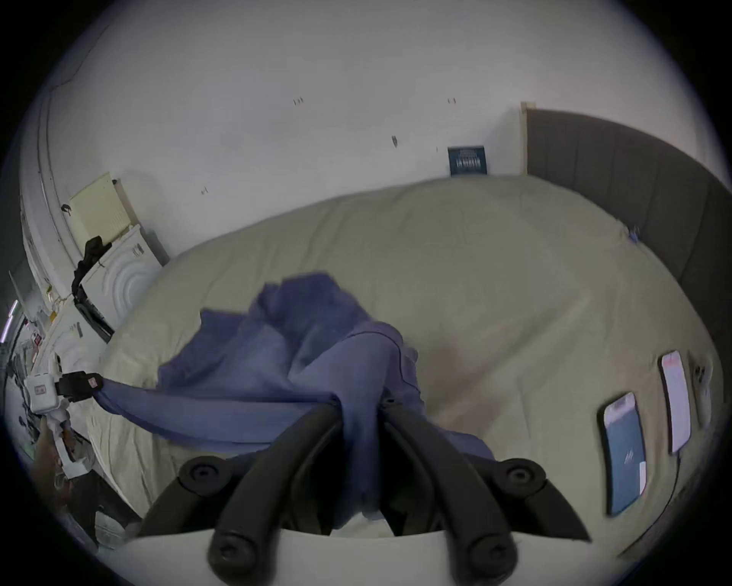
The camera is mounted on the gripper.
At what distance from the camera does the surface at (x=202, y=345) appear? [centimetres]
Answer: ~30.8 cm
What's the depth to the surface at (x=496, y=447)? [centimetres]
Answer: ~14.9 cm
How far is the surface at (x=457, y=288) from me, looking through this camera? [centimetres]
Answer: ~30.7 cm
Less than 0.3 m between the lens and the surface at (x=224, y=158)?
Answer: no
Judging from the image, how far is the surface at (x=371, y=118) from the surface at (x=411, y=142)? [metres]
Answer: ~0.190 m
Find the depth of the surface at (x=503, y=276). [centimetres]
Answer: ~29.8 cm
